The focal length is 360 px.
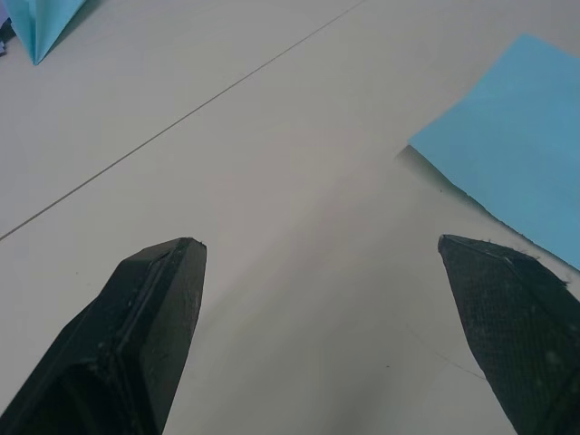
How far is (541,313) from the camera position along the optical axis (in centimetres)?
6.1

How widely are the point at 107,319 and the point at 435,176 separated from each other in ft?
0.722

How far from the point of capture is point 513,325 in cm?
6.8

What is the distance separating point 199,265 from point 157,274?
26 mm

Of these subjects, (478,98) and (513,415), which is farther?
(478,98)

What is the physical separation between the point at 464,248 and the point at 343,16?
344mm

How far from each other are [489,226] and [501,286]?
15.9 centimetres

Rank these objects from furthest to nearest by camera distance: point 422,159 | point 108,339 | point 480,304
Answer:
point 422,159 → point 480,304 → point 108,339

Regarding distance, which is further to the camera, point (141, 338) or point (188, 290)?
point (188, 290)

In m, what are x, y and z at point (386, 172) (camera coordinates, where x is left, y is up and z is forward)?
(-0.065, 0.030, 0.239)

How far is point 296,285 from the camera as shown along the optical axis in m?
0.194

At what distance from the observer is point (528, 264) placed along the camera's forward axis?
0.070 metres

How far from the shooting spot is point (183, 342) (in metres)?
0.078

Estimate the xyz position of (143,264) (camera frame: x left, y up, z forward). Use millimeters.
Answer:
(30, -10, 72)

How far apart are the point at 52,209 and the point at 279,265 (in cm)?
16.9

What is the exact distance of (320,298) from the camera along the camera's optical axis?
18.5 centimetres

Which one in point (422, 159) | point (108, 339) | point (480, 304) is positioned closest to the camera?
point (108, 339)

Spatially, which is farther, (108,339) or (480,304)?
(480,304)

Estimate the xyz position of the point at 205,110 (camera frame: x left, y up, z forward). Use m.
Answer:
(0.070, 0.087, 0.291)

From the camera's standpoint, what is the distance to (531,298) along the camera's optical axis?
6.3cm

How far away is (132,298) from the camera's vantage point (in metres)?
0.062

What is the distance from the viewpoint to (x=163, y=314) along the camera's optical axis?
65 mm
